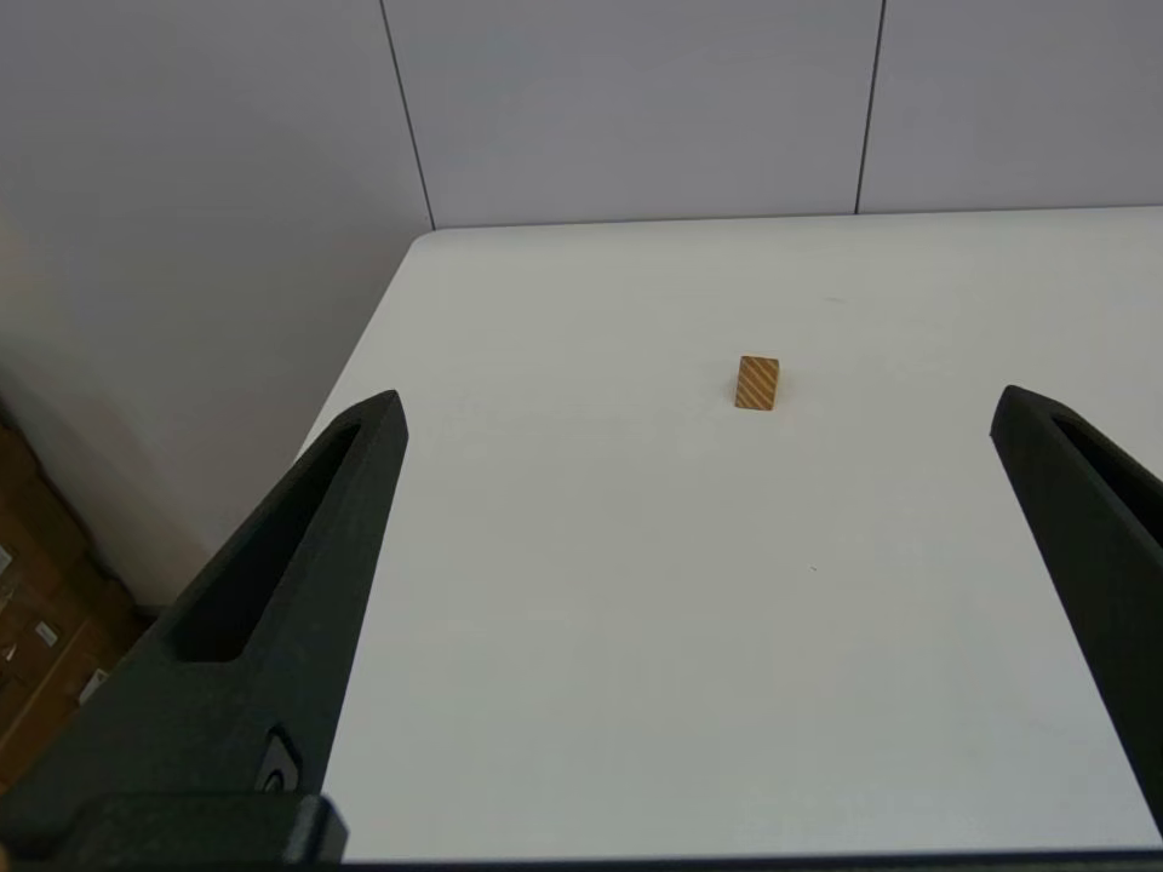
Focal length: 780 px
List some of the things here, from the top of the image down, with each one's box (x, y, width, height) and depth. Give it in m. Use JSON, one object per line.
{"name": "wooden block", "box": [735, 356, 44, 55], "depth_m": 0.514}
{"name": "brown cardboard box", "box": [67, 558, 77, 94], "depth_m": 1.169}

